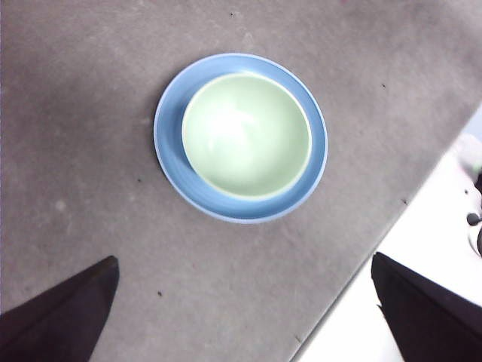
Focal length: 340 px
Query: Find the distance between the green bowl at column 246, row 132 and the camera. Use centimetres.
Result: Approximately 40.5 centimetres.
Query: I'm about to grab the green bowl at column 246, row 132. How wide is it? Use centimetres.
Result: My estimate is 13.8 centimetres.
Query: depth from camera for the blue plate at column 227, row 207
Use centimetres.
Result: Estimated at 38.0 centimetres.
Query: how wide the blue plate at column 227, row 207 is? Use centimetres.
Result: Looks like 20.2 centimetres.
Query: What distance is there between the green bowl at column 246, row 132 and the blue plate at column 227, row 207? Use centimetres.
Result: Roughly 9.4 centimetres in a straight line.
